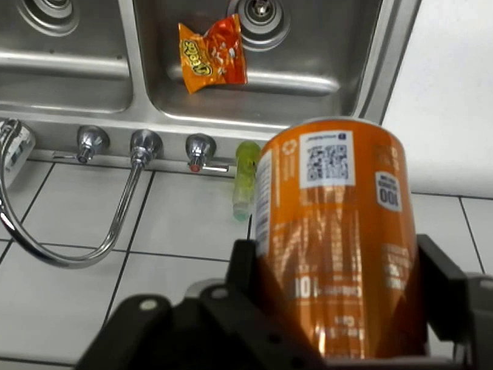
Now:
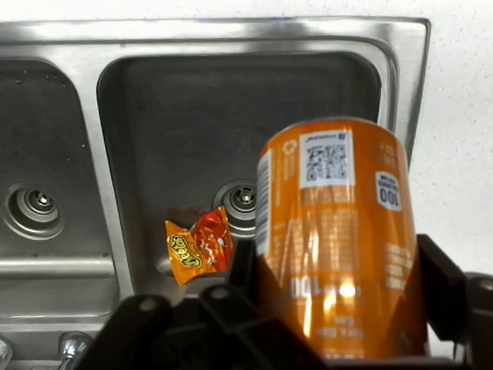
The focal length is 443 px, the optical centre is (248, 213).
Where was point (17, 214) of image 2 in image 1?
[32, 7]
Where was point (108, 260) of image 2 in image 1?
[123, 63]
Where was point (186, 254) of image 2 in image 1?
[197, 61]
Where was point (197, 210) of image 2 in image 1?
[211, 16]
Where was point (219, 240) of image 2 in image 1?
[230, 50]
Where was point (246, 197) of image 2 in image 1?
[261, 9]
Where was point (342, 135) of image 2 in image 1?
moved
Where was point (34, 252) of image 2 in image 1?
[50, 48]
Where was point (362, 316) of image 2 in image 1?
moved
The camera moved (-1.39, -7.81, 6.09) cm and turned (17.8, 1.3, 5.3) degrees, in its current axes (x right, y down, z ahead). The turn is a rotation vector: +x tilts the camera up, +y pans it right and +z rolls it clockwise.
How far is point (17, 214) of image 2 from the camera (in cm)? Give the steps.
Same point in image 1: (32, 7)
Lens distortion: small
Without the rotation = (32, 7) rotated by (-17.8, -1.3, -5.3) degrees = (27, 175)
Shift in y = 175 - 214 = -39 px
Pixels from centre = 175 - 213 = -38 px
Depth = (focal length * move down - pixels from centre * move ahead) / shift = (443 * (-7.81) - (-38) * 6.09) / (-39) = (-3459.83 - (-231.42)) / (-39) = -3228.41 / (-39) = 82.8 cm
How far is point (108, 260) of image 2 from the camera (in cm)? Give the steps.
Same point in image 1: (123, 63)
Lens distortion: small
Without the rotation = (123, 63) rotated by (-17.8, -1.3, -5.3) degrees = (112, 217)
Shift in y = 217 - 260 = -43 px
Pixels from centre = 217 - 213 = 4 px
Depth = (focal length * move down - pixels from centre * move ahead) / shift = (443 * (-7.81) - 4 * 6.09) / (-43) = (-3459.83 - 24.36) / (-43) = -3484.19 / (-43) = 81.0 cm
